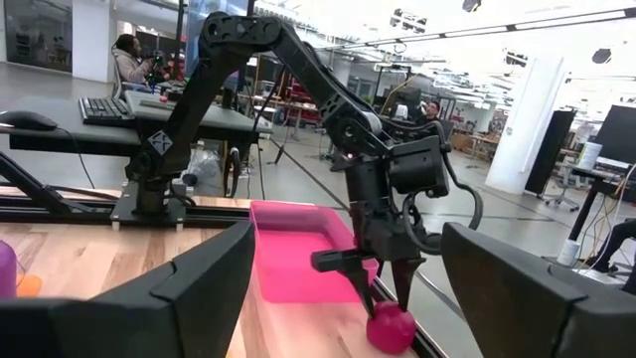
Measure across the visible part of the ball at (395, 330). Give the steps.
True span ≈ 5.9 cm
Endpoints: (371, 318), (412, 339)
Span in the image = √((412 - 371)² + (339 - 318)²) = 46 px
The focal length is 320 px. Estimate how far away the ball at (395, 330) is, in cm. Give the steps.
Depth = focal length × true span / span in the image = 320 × 5.9 / 46 = 41.0 cm
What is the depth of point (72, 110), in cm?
108.0
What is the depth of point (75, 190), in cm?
67.6
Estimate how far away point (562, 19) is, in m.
4.16
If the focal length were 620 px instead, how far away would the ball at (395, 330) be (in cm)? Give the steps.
Depth = focal length × true span / span in the image = 620 × 5.9 / 46 = 79.5 cm
